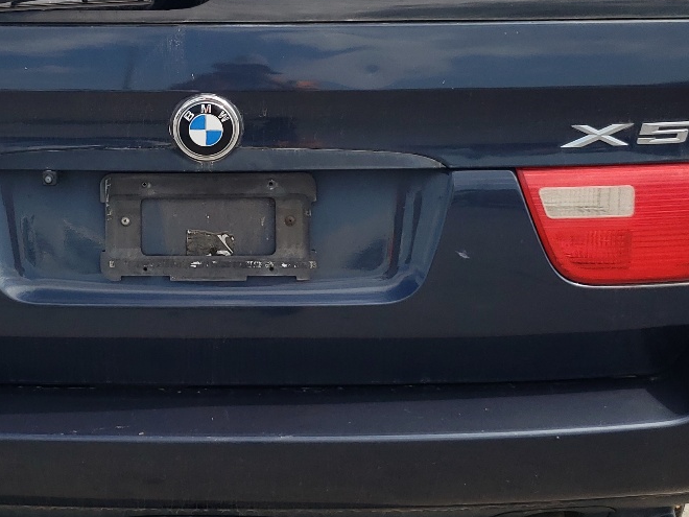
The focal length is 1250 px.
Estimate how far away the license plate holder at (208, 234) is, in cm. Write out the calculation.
Edge pixels: (104, 227), (310, 227)
Real size ≈ 28.9 cm
Apparent size = 310 - 104 = 206 px
Depth = focal length · real size / apparent size = 1250 · 28.9 / 206 = 175.4 cm
